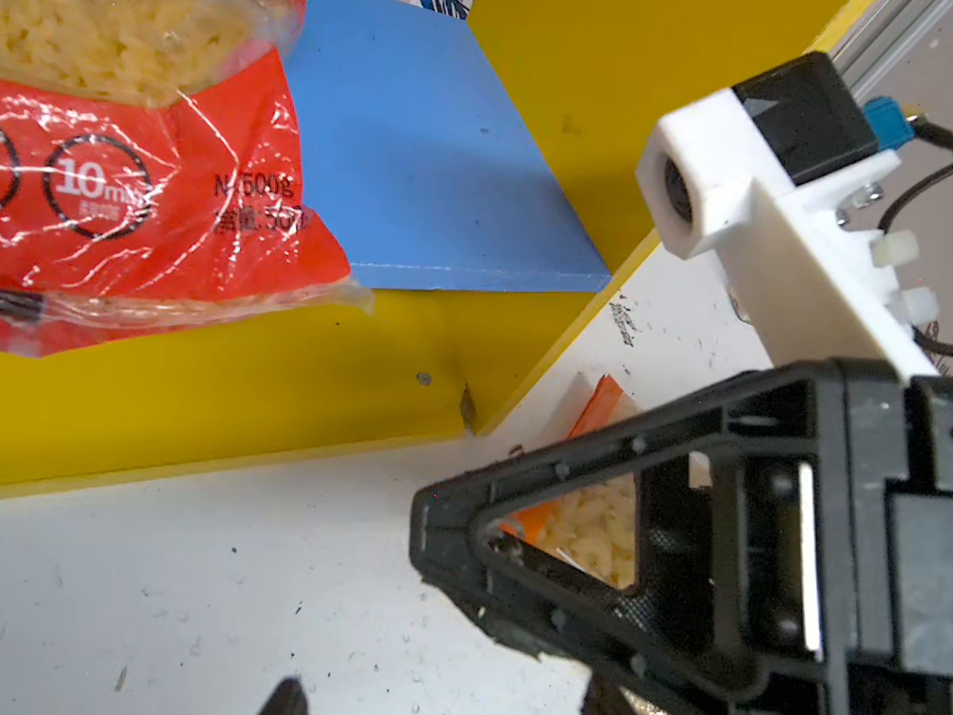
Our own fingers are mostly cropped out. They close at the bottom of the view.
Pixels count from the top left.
Question: Compute the x-y correction (tool frame, no approach) needed to point the gripper at the blue board at (436, 193). A rough figure will do. Reply in plain English.
Answer: 2 millimeters left and 27 millimeters up to line up with the blue board at (436, 193).

Question: Project the fingertip-to-blue board at (436, 193) vector onto the approach axis: how long is it? A rough figure will do. Tell me briefly.
Answer: Around 201 millimeters to go.

